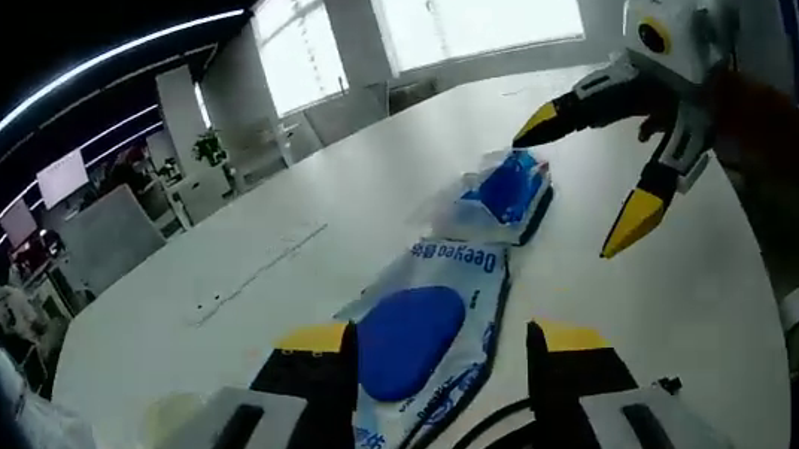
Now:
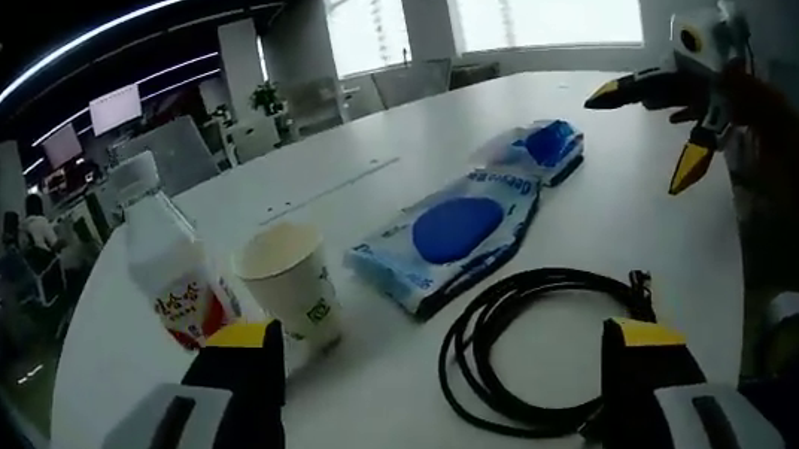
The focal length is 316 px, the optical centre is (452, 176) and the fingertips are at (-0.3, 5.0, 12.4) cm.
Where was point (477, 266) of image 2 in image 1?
[440, 407]
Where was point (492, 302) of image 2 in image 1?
out of view
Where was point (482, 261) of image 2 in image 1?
[445, 398]
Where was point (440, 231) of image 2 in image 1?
[387, 350]
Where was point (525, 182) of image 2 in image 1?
[487, 255]
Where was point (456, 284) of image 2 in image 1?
[416, 440]
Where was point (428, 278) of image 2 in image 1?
[378, 434]
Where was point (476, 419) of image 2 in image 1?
out of view
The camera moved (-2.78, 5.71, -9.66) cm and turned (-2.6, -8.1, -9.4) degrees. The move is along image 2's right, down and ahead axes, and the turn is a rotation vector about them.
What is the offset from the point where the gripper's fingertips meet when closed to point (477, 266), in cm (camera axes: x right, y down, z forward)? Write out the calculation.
In image 1: (440, 407)
Lens distortion: too large to triangulate
Depth ≈ 26.5 cm
Right of the camera ≈ 2.2 cm
Down from the camera ≈ 7.8 cm
Offset = (right, down, depth) - fingertips = (2.2, 7.8, 26.5) - (-0.3, 5.0, 12.4) = (2.5, 2.8, 14.1) cm
Between the fingers? no
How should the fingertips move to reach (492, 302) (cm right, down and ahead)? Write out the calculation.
In image 1: out of view, so can't triangulate
Depth ≈ 21.9 cm
Right of the camera ≈ 3.0 cm
Down from the camera ≈ 9.3 cm
Offset = (right, down, depth) - fingertips = (3.0, 9.3, 21.9) - (-0.3, 5.0, 12.4) = (3.3, 4.3, 9.5) cm
Between the fingers? no
